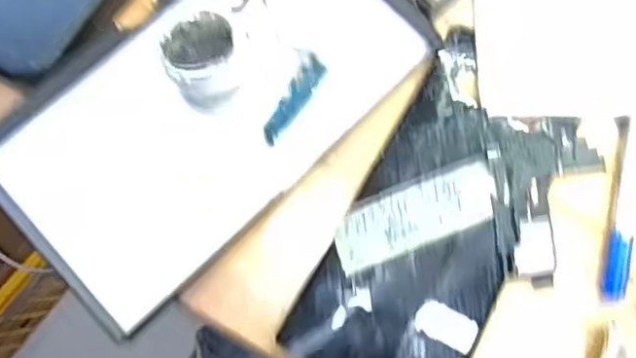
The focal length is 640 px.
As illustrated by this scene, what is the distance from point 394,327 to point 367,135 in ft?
0.258

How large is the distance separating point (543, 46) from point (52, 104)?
0.704 feet

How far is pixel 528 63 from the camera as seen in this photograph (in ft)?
0.907

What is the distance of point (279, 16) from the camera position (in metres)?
0.291

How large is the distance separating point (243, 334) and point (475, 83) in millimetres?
140

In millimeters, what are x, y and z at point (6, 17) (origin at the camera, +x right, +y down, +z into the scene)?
(-126, -69, 279)

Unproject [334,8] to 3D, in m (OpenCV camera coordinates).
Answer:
(0.008, -0.080, 0.291)

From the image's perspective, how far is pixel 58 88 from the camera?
0.933 ft

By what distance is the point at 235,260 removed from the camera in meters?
0.275

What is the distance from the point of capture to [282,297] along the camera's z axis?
0.271 meters

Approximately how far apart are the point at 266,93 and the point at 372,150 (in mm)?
53

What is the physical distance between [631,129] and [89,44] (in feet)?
0.776

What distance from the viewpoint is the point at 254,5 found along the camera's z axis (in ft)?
0.952

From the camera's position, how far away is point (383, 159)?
27.7 cm

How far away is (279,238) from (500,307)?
94mm

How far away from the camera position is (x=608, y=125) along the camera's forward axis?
269mm

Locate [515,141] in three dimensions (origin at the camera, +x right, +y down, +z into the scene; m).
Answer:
(0.086, -0.016, 0.269)

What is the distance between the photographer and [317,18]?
0.952 ft
